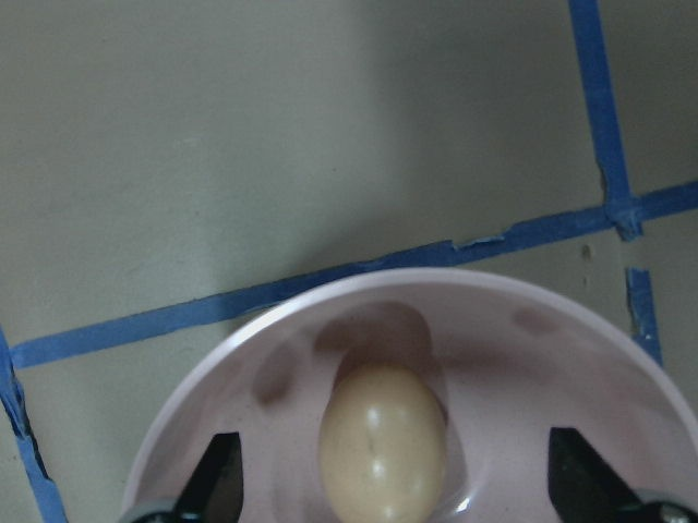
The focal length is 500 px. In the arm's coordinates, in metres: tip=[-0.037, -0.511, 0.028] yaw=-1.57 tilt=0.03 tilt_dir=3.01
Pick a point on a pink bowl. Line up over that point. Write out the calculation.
Pink bowl: pixel (517, 362)
Where the gripper would land: (391, 444)
Error right in the image ≈ 0.044 m
Error up in the image ≈ 0.022 m
Image right, in the arm's axes = (cos(yaw), sin(yaw)) = (cos(-1.57), sin(-1.57)) = (0.001, -1.000)
Image up, in the arm's axes = (-sin(yaw), cos(yaw)) = (1.000, 0.001)
Move = error right · image right + error up · image up = 0.044 · (0.001, -1.000) + 0.022 · (1.000, 0.001) = (0.022, -0.044) m
New position = tip + move = (-0.037, -0.511) + (0.022, -0.044) = (-0.015, -0.555) m
Distance to move = √(0.022² + (-0.044)²) = 0.049 m
Lined up before the move (within 0.02 m)? 0.049 ≥ 0.02, so no
